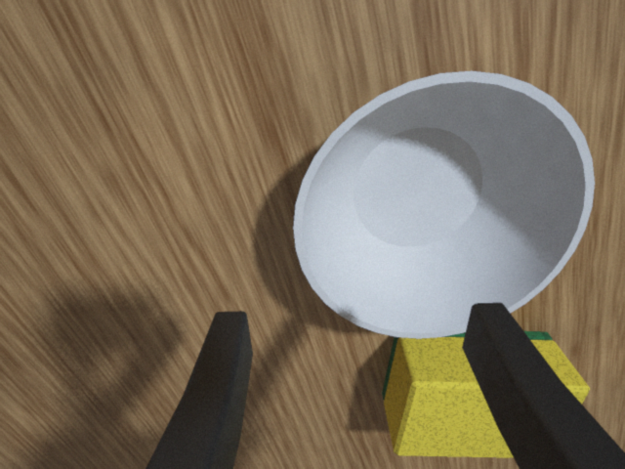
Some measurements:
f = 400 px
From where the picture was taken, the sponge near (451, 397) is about 19.1 centimetres away.
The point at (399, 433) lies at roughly 20.6 centimetres from the camera.
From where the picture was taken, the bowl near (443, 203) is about 18.1 centimetres away.
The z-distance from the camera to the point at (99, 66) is 15.4 centimetres.
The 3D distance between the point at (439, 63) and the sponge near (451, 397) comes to 15.0 centimetres.
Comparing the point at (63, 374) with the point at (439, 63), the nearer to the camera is the point at (439, 63).
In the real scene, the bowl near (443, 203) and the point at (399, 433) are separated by 12.0 centimetres, point to point.
